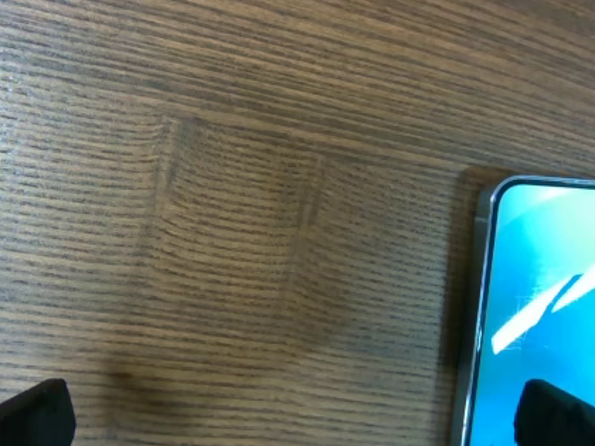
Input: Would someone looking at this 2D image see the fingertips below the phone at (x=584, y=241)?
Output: yes
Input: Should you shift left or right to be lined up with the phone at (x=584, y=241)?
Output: right
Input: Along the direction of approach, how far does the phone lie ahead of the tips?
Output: 4.8 cm
